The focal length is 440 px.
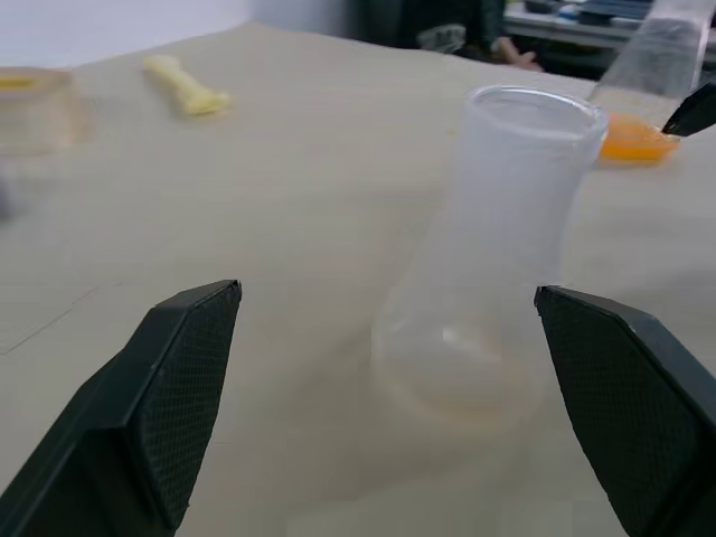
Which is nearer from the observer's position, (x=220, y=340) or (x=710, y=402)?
(x=710, y=402)

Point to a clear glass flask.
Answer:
[660, 57]

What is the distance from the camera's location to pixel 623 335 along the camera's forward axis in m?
0.07

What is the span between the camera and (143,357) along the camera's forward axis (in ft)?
0.21

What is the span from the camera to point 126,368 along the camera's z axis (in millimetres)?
62

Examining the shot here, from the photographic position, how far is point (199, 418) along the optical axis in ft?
0.24

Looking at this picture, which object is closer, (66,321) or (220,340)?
(220,340)

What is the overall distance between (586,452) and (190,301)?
0.08m

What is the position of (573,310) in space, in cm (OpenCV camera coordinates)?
(4.3, 0.8, 8.7)

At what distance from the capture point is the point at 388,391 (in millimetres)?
203

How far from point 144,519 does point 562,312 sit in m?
0.08

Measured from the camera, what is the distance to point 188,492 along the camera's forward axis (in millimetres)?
71

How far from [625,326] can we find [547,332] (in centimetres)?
2.7

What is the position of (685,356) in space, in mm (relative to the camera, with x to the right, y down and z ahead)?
(49, 13, 65)

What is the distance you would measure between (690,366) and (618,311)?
1.4 centimetres

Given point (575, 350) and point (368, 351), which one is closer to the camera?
point (575, 350)

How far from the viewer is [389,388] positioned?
20.4 centimetres

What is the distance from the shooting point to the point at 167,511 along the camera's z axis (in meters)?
0.06
